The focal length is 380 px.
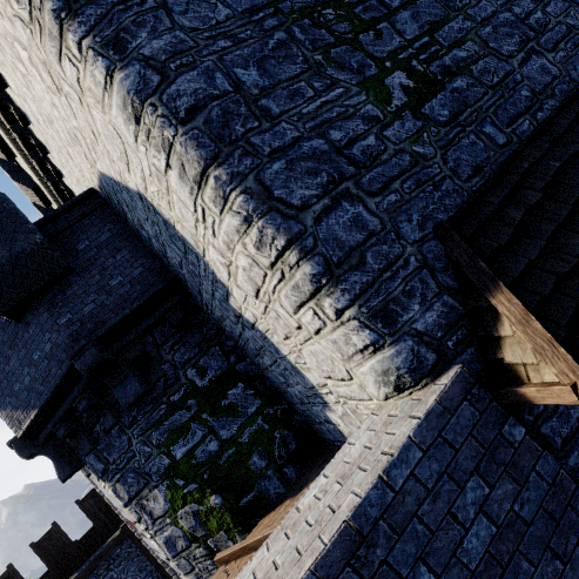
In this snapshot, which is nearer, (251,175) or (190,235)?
(251,175)

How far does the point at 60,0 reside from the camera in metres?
3.62

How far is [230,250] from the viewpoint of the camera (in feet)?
13.1

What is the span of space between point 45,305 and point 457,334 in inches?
269

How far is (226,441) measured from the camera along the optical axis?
7235mm

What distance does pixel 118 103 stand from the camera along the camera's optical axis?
3.75 meters

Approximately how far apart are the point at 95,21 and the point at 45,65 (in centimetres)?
127

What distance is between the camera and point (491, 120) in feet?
13.9

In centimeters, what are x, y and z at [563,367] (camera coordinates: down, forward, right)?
(53, 259, 187)

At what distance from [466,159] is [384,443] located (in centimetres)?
299

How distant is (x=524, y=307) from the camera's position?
113 inches

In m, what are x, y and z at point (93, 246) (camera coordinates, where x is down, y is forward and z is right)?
(-0.85, 7.25, -3.82)

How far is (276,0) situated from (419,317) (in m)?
3.71

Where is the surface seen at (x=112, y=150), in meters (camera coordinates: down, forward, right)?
(-1.77, 4.75, -2.27)

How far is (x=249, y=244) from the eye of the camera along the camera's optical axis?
3669mm

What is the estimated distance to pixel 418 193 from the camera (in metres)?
3.72

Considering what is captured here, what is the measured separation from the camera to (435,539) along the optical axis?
2.71m

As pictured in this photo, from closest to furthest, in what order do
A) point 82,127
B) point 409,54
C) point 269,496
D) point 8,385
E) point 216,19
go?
point 216,19, point 409,54, point 82,127, point 269,496, point 8,385

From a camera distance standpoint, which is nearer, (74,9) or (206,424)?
(74,9)

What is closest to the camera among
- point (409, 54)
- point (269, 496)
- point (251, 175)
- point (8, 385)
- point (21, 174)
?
point (251, 175)

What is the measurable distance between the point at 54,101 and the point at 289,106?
3.71 meters

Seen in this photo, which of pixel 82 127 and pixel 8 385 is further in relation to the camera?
pixel 8 385

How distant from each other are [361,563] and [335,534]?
25cm
